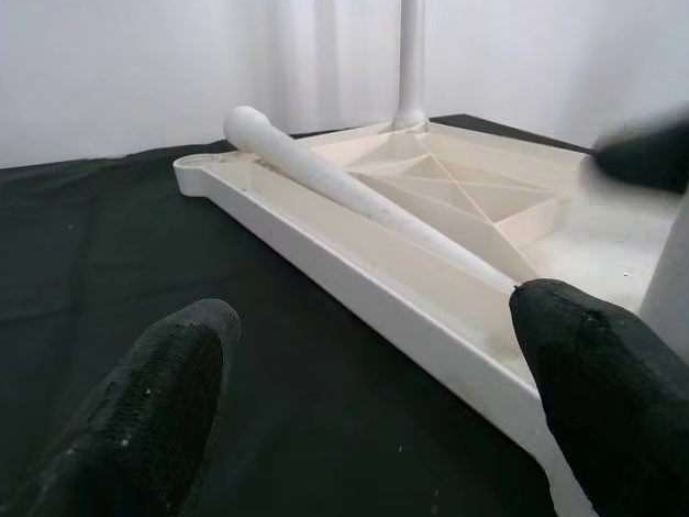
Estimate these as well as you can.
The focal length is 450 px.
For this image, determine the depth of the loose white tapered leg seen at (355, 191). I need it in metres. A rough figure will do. 0.30 metres
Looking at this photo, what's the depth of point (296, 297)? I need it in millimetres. 283 millimetres
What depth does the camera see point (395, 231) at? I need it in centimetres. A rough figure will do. 27 centimetres
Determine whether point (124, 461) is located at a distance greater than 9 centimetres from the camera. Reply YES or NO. NO
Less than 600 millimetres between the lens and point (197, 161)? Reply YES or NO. YES
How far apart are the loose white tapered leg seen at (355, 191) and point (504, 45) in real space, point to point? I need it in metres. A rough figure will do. 0.66 metres
